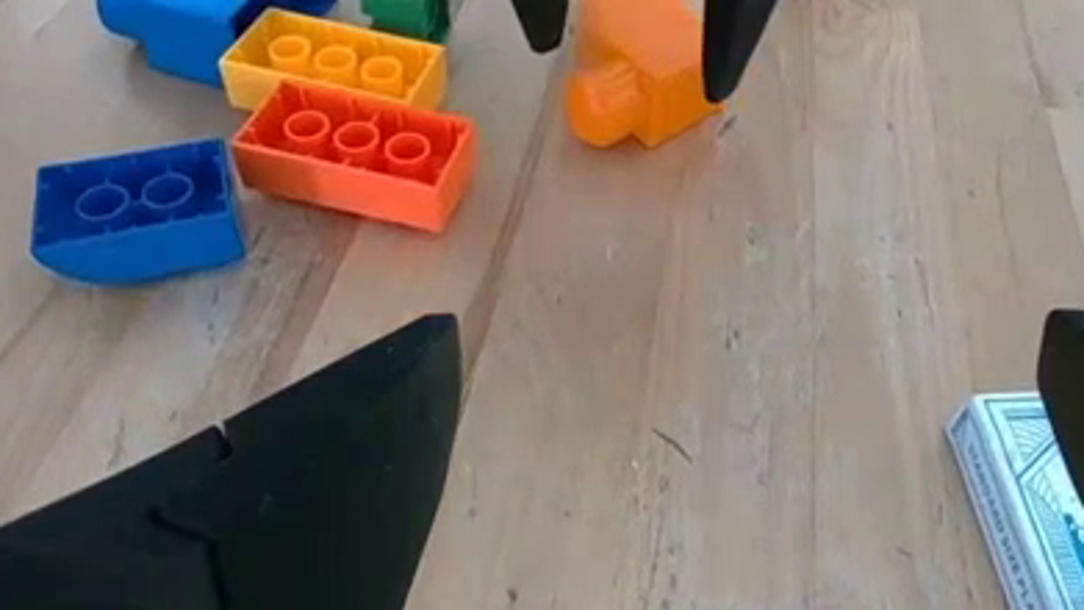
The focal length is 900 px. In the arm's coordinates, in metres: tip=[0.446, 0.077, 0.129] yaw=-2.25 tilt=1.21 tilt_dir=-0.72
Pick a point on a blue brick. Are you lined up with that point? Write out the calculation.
Blue brick: at (137, 212)
Spot straight below the gripper: below the image
Offset right in the image: about -0.146 m
Offset up in the image: about 0.107 m
Image right, in the arm's axes = (cos(yaw), sin(yaw)) = (cos(-2.25), sin(-2.25)) = (-0.628, -0.778)
Image up, in the arm's axes = (-sin(yaw), cos(yaw)) = (0.778, -0.628)
Move = offset right * image right + offset up * image up = -0.146 * (-0.628, -0.778) + 0.107 * (0.778, -0.628) = (0.175, 0.046) m
New position = tip + move = (0.446, 0.077) + (0.175, 0.046) = (0.621, 0.123) m
Length of the move = sqrt(0.175^2 + 0.046^2) = 0.181 m
Lined up (within 0.02 m)? 0.181 >= 0.02, so no
